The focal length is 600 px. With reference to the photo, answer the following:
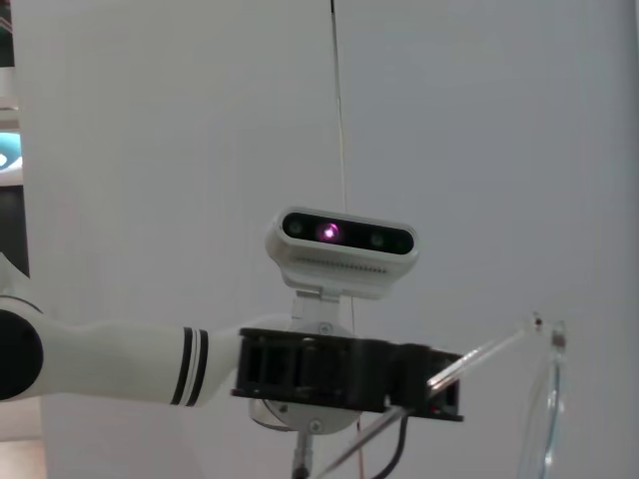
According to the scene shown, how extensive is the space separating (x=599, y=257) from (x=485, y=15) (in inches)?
12.75

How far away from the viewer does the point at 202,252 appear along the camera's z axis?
28.55 inches

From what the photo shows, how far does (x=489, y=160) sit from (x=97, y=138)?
0.469 meters

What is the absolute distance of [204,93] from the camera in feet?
2.361

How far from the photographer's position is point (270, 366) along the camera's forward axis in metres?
0.338

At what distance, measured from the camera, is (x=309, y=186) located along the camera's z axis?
727 mm

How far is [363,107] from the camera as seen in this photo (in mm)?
727

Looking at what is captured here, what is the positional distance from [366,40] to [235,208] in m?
0.254

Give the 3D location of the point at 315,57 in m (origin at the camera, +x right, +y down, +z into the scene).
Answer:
(-0.013, -0.219, 0.722)

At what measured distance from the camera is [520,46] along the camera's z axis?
73.2cm

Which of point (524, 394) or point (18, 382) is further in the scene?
point (524, 394)

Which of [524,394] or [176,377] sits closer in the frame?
[176,377]

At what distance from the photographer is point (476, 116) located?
28.86 inches

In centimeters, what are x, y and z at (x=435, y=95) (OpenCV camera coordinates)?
(13.2, -17.6, 73.0)

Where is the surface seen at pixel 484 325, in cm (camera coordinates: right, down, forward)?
(19.4, 10.4, 74.2)

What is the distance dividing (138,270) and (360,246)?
44.8cm

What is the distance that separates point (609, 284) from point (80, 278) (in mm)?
637

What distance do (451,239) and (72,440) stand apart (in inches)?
20.17

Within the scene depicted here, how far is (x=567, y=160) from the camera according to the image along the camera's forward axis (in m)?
0.739

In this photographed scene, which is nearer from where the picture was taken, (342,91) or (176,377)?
(176,377)

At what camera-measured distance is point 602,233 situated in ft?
2.438
